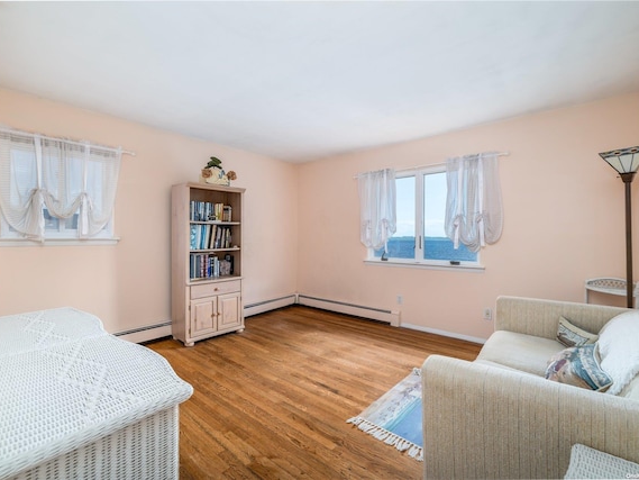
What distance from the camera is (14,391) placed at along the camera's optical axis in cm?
84

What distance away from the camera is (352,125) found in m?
3.32

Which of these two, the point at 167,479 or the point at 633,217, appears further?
the point at 633,217

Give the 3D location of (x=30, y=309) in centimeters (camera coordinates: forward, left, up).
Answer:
(250, 252, -61)

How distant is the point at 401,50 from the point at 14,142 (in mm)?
3158

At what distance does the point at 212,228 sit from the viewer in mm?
3656

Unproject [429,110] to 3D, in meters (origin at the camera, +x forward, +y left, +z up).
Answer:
(2.96, -1.06, 1.25)

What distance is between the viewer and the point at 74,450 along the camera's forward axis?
714mm

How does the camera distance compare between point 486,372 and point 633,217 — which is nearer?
point 486,372

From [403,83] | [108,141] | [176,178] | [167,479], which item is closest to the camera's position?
[167,479]

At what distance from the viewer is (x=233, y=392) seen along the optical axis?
7.45ft

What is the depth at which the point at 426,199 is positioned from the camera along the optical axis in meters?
3.84

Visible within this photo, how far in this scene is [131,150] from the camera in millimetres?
3139

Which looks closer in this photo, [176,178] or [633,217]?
[633,217]

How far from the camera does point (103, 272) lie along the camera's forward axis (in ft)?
9.69

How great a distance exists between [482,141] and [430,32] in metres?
1.93

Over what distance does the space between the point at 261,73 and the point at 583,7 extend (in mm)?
1933

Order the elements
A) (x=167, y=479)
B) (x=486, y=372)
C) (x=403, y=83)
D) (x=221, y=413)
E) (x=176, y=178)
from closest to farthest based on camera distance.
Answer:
(x=167, y=479) → (x=486, y=372) → (x=221, y=413) → (x=403, y=83) → (x=176, y=178)

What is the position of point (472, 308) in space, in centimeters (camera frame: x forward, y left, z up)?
(345, -170, -77)

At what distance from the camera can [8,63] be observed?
202cm

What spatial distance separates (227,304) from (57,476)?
9.64 ft

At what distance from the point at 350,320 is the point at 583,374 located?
119 inches

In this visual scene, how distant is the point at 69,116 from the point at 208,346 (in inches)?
103
